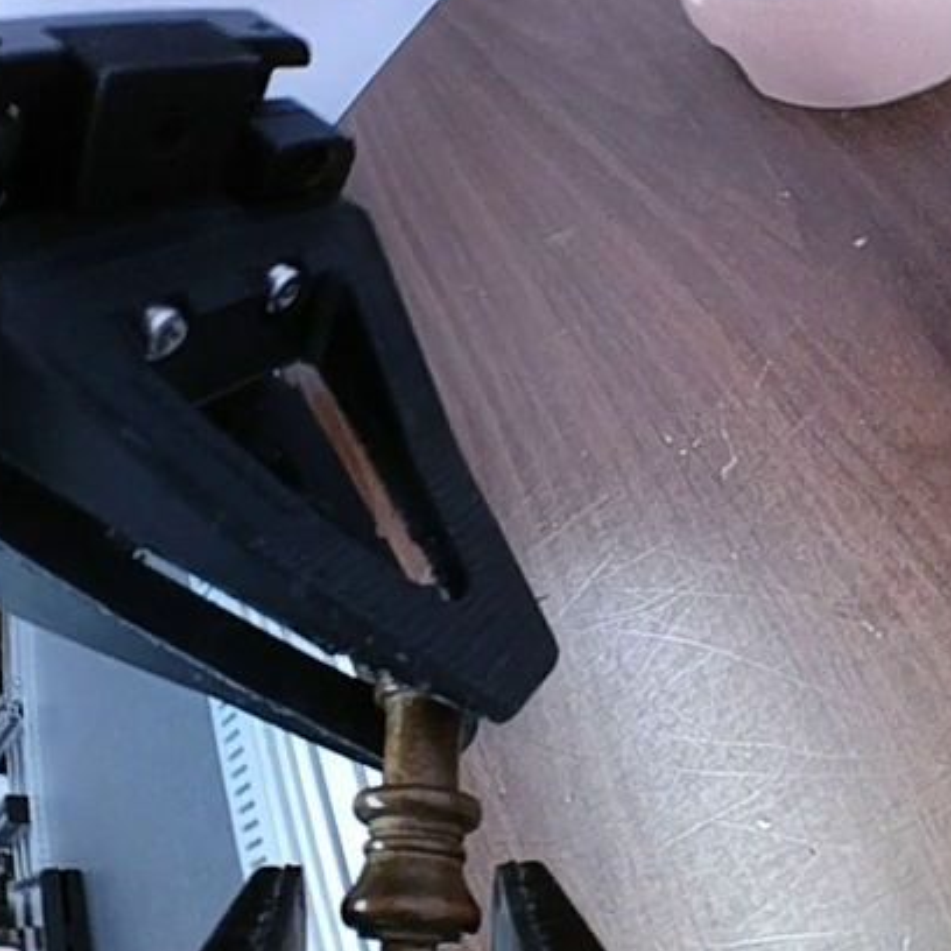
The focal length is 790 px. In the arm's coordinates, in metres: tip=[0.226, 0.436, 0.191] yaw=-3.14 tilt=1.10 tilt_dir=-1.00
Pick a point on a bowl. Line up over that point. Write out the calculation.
Bowl: pixel (842, 31)
Where the gripper would land: (399, 901)
Error right in the picture ≈ 0.092 m
Error up in the picture ≈ 0.237 m
Picture right, in the arm's axes = (cos(yaw), sin(yaw)) = (cos(-3.14), sin(-3.14)) = (-1.000, -0.002)
Picture up, in the arm's axes = (-sin(yaw), cos(yaw)) = (0.002, -1.000)
Move = error right × picture right + error up × picture up = 0.092 × (-1.000, -0.002) + 0.237 × (0.002, -1.000) = (-0.092, -0.237) m
New position = tip + move = (0.226, 0.436) + (-0.092, -0.237) = (0.134, 0.199) m
Length of the move = √((-0.092)² + (-0.237)²) = 0.254 m
Already lined up (within 0.02 m)? 0.254 ≥ 0.02, so no
